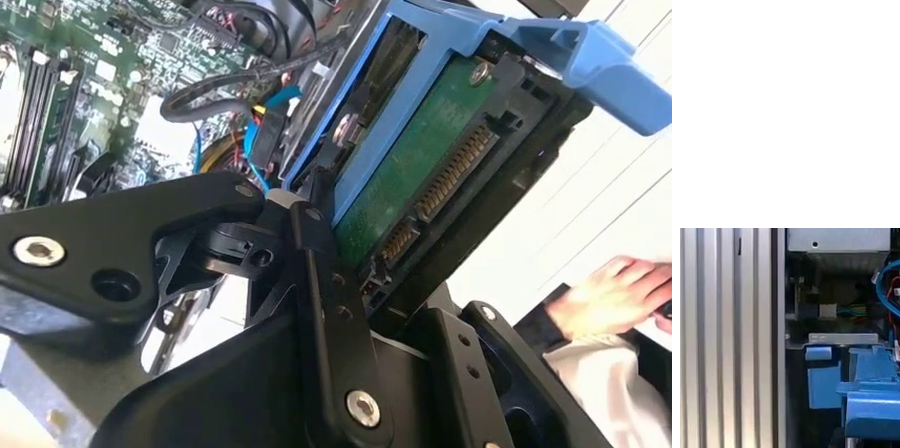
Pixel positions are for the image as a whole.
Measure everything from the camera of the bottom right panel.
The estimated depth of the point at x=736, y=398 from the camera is 401 mm.
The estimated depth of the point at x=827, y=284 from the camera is 366 mm.
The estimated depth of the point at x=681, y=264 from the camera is 402 mm.
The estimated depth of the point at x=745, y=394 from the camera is 399 mm.
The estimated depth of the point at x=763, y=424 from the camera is 397 mm.
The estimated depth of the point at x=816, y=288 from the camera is 290 mm.
